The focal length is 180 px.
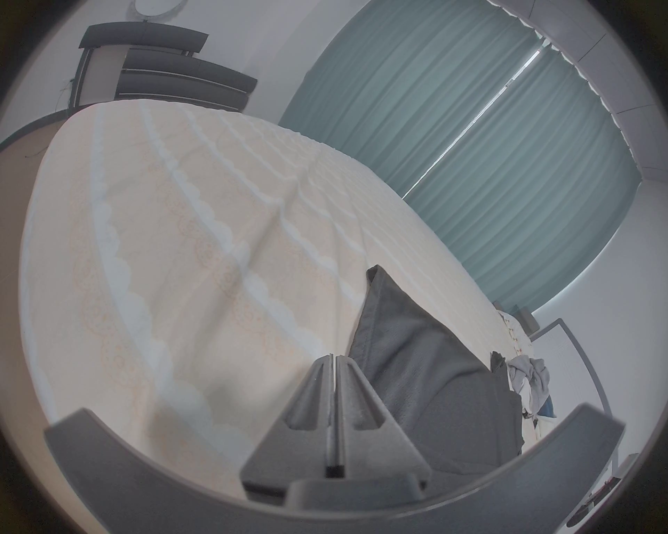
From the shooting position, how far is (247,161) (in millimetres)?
224

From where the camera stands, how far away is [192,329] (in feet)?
0.26

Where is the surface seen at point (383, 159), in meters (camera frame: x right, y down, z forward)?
(0.436, -0.934, 1.396)

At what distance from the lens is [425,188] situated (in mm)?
1330

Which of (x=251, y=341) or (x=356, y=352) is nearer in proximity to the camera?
(x=251, y=341)

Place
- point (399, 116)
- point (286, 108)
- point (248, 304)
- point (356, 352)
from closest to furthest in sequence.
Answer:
point (248, 304), point (356, 352), point (399, 116), point (286, 108)

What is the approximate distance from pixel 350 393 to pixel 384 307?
5.03 inches

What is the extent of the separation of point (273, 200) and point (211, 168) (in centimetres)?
8.3

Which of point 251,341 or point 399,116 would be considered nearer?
point 251,341

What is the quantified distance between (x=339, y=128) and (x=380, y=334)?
189.8 cm

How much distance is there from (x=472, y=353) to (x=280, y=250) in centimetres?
39.6

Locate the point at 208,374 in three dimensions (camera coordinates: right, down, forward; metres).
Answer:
(-0.063, 0.054, 0.071)

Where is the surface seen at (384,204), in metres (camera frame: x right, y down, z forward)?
(0.171, -0.209, 0.578)

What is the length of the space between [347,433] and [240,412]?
60 mm

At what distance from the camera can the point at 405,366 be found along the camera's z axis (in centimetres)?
14.6

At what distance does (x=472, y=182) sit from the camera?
1133 millimetres

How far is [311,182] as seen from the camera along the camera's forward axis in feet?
1.00

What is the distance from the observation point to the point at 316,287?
155 mm

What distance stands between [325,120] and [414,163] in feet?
3.20

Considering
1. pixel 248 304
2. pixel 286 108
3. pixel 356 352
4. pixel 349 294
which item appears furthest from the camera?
pixel 286 108

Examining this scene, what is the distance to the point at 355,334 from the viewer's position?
0.471 feet

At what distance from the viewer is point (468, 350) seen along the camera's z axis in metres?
0.25

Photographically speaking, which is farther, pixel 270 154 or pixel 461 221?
pixel 461 221
